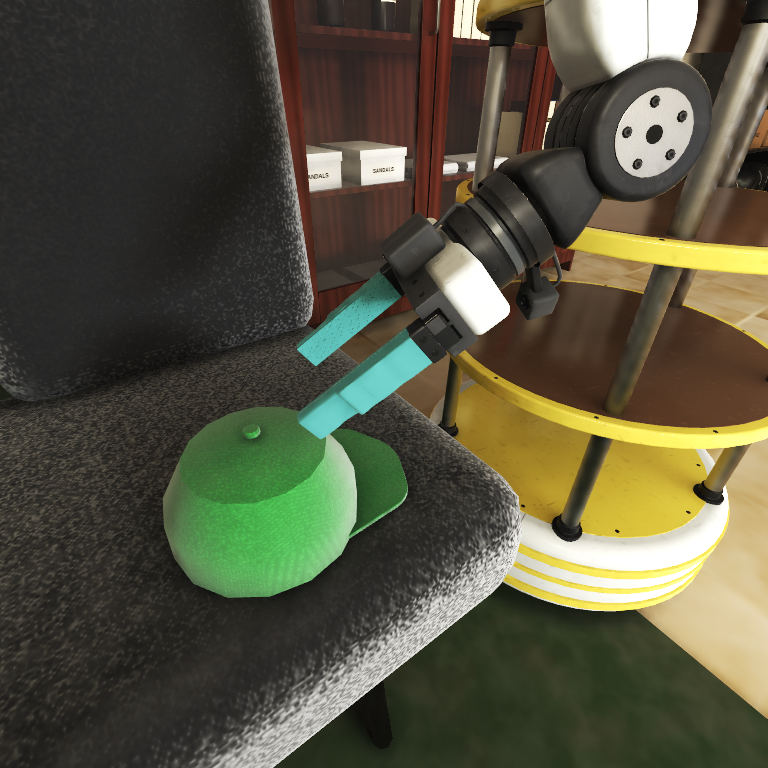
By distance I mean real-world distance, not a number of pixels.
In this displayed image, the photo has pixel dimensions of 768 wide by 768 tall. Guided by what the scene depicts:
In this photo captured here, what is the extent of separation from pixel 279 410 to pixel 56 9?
1.512ft

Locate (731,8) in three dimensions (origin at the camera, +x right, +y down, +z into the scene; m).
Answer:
(0.346, -0.374, 0.437)

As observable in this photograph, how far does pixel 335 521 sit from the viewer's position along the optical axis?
354 millimetres

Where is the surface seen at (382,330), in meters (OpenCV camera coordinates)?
(-0.006, -0.217, 1.780)

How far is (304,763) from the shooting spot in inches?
24.71

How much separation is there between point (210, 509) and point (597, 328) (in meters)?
0.74

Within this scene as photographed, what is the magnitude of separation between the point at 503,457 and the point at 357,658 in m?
0.58

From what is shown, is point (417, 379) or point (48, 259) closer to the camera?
point (48, 259)

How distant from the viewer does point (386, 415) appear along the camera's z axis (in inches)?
21.14

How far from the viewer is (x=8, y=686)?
29.2 centimetres

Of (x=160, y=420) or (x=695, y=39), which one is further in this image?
(x=695, y=39)

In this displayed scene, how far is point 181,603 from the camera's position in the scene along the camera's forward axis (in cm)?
34.0

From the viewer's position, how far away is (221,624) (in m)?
0.33

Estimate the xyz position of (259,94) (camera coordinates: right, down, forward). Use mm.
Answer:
(-161, -375, 568)

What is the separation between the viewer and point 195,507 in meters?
0.33

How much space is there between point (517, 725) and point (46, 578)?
2.212ft

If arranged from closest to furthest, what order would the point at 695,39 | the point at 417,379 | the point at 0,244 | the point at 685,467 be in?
the point at 0,244 < the point at 695,39 < the point at 685,467 < the point at 417,379

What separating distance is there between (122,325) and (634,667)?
0.95 meters

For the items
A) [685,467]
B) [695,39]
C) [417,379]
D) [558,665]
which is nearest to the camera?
[695,39]

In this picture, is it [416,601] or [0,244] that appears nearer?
[416,601]

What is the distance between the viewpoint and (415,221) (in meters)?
0.29

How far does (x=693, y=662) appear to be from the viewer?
741mm

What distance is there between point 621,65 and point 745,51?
0.26m
